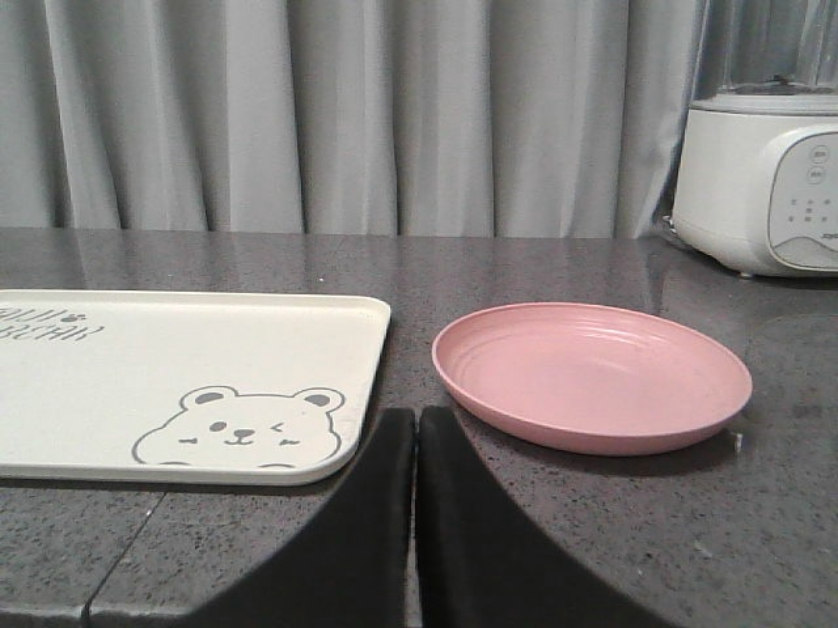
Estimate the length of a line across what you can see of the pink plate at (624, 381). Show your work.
True span ~ 18.5 cm
Endpoints: (436, 366), (750, 392)
Span in pixels = sqrt((750 - 436)**2 + (392 - 366)**2) = 315 px
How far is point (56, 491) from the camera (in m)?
0.333
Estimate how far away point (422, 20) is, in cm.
79.0
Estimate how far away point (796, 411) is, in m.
0.413
